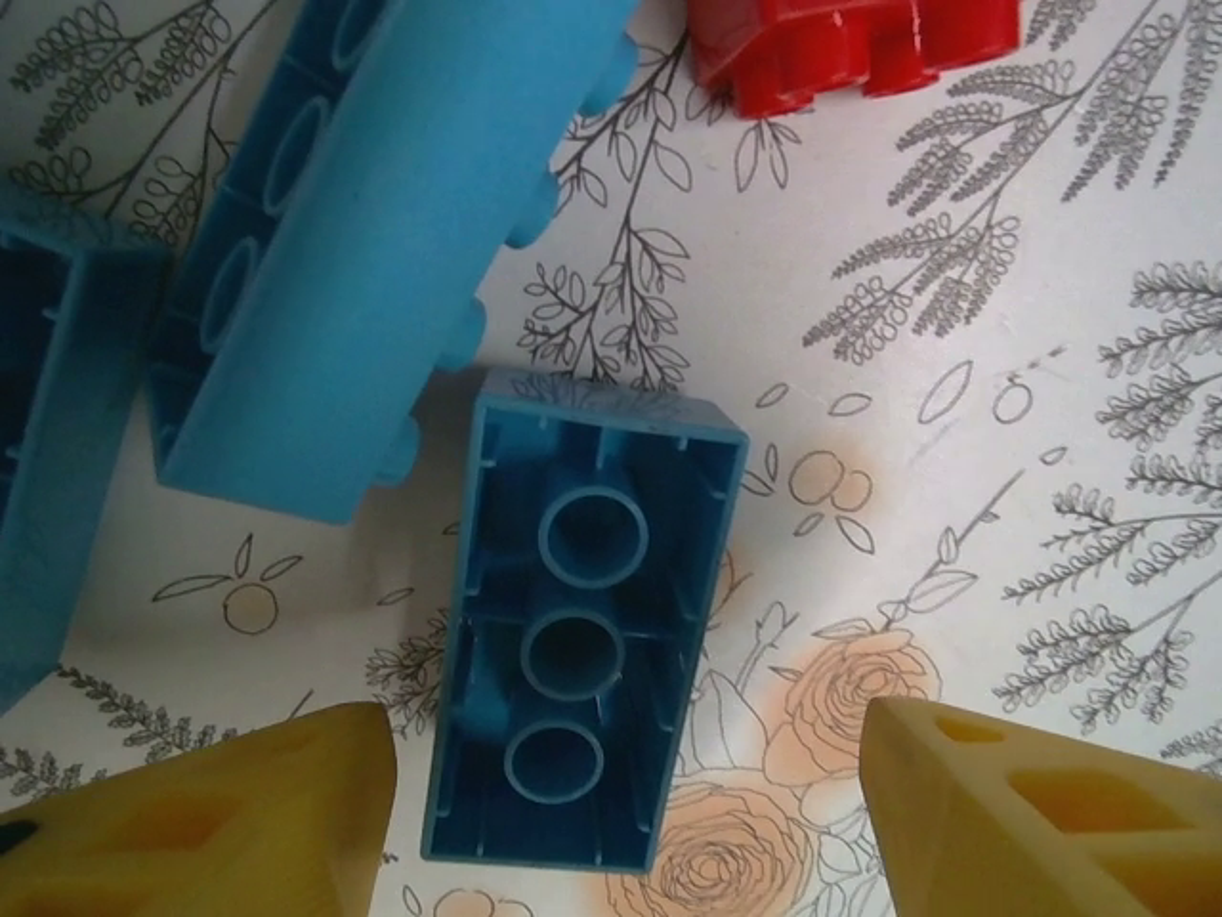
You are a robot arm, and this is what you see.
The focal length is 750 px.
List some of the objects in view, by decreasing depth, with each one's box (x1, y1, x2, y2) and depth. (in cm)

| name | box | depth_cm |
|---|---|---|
| blue toy brick | [422, 371, 748, 871] | 9.7 |
| red toy brick | [687, 0, 1020, 118] | 7.9 |
| blue toy brick | [0, 181, 170, 713] | 7.5 |
| blue toy brick | [151, 0, 636, 523] | 6.6 |

